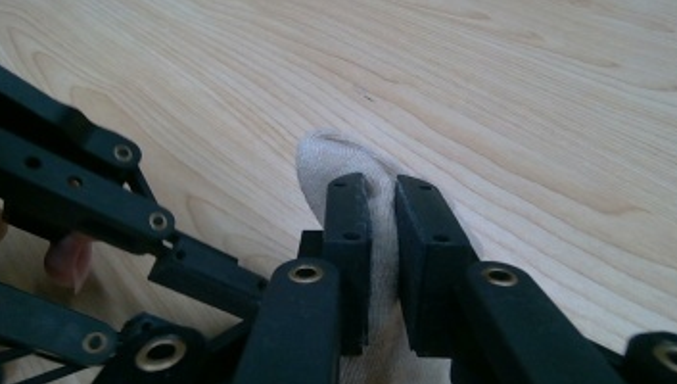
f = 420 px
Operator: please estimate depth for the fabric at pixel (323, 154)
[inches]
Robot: Estimated at 4.3 inches.
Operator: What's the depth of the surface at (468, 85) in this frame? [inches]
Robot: The depth is 9.1 inches.
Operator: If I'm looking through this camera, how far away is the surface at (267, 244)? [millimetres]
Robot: It's 173 millimetres away.
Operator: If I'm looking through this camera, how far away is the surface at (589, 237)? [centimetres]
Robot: It's about 16.6 centimetres away.
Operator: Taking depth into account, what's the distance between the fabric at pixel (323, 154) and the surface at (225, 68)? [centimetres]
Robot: Looks like 17.6 centimetres.
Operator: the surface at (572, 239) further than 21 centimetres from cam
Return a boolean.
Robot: False
